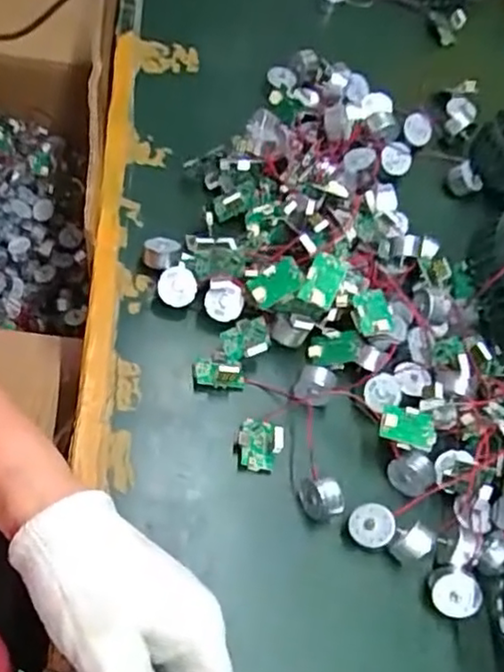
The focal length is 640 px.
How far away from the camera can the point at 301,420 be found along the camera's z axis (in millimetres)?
386

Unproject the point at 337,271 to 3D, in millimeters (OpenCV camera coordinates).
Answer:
(45, -34, 395)

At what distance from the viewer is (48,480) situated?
25.4cm

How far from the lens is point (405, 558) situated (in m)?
0.36

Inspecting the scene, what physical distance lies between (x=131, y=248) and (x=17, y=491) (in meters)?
0.23

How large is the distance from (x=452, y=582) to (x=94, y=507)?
19.8 cm

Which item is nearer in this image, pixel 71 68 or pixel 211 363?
pixel 211 363

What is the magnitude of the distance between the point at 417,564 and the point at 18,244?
1.589 ft

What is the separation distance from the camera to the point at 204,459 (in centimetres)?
36.5

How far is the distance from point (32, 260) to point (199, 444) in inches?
14.37

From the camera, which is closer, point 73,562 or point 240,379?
point 73,562

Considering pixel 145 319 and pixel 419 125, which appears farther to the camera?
pixel 419 125

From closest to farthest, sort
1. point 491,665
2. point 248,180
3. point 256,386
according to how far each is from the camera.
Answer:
1. point 491,665
2. point 256,386
3. point 248,180

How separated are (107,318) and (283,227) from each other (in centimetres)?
12.3

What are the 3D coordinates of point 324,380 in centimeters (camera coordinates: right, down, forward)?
(3.9, 2.9, 39.3)

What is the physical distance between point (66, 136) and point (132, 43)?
226 mm

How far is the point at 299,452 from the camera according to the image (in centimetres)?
37.5

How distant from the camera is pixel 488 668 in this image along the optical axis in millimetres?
339

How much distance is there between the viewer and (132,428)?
0.36 meters

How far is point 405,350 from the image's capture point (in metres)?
0.43

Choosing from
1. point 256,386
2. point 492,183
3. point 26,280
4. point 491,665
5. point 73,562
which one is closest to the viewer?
point 73,562

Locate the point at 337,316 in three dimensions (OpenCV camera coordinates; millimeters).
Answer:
(48, -9, 419)

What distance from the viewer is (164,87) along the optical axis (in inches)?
22.09
